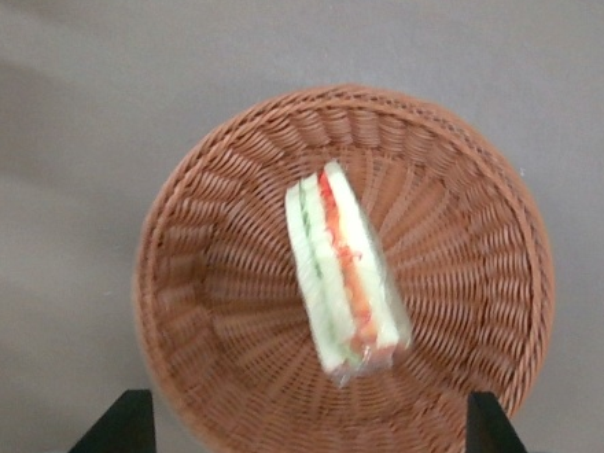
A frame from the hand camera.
[request] does pixel (x=337, y=284) exceed 59 cm in distance from the camera
[reply] no
[request] For the basket at (x=221, y=304) and the sandwich at (x=343, y=272), whose distance to the camera is larger?
[reply] the basket
[request] depth check: pixel (x=379, y=324) vs pixel (x=433, y=148), which is farther
[reply] pixel (x=433, y=148)
[request] Find the depth of pixel (x=411, y=400).
[reply] approximately 40.9 cm
[request] How far off is pixel (x=243, y=358) from whoever took this picture?
[reply] approximately 42.2 cm
